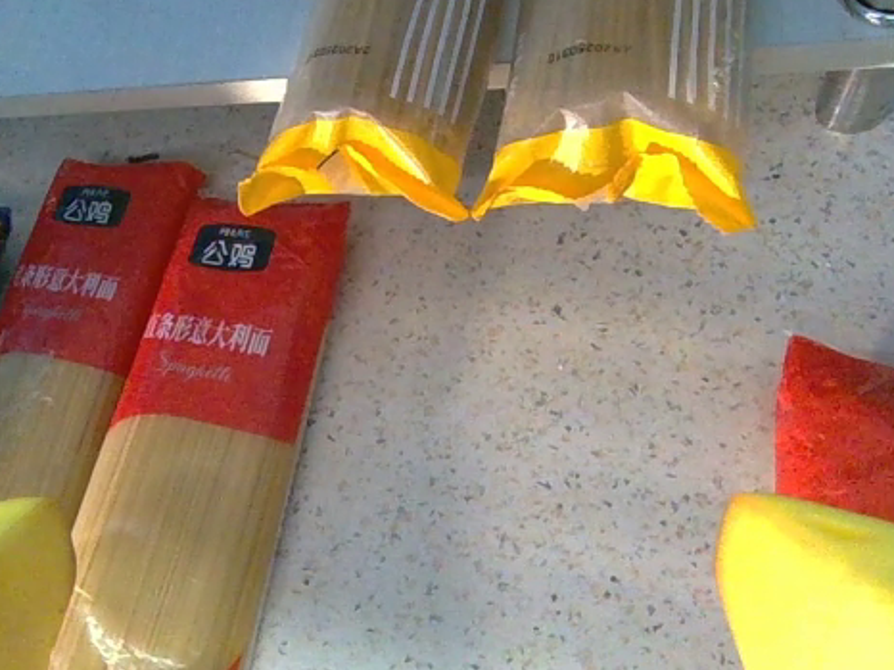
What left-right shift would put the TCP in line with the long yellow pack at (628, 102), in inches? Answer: It comes to 2.7 inches to the right.
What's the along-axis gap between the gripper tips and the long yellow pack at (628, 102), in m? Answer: The long yellow pack at (628, 102): 0.147 meters.
